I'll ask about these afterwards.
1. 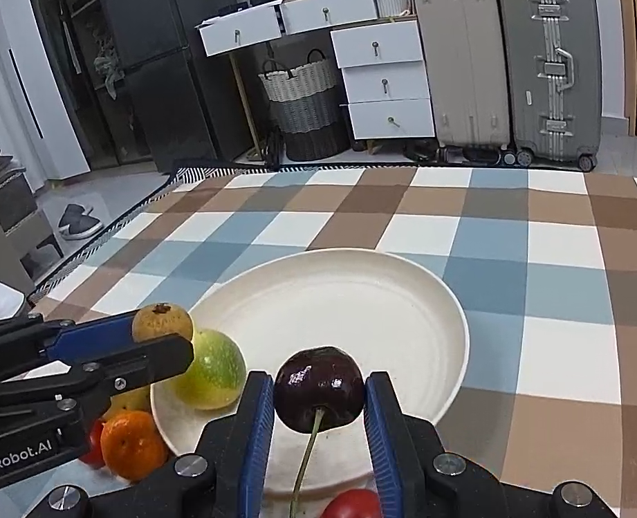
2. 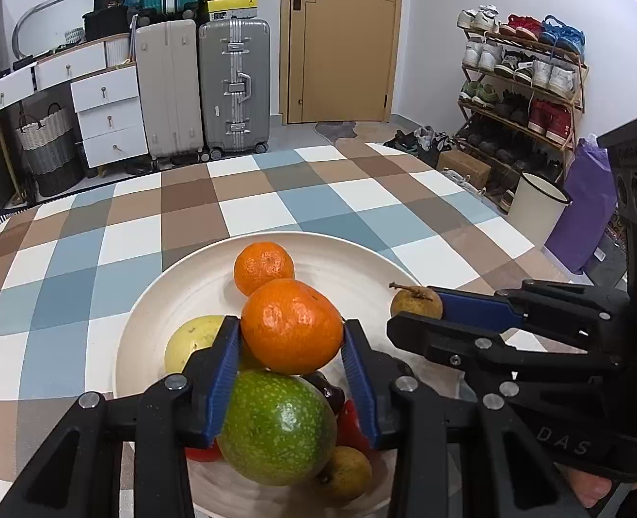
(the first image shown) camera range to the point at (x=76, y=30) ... 210 cm
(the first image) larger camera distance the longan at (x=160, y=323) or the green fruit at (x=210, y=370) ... the green fruit
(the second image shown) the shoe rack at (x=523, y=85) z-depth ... 94 cm
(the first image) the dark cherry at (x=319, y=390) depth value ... 11 cm
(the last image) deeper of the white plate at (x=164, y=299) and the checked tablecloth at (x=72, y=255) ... the checked tablecloth
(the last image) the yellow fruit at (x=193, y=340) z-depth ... 12 cm
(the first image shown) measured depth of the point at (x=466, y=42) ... 130 cm
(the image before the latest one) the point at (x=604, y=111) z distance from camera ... 158 cm
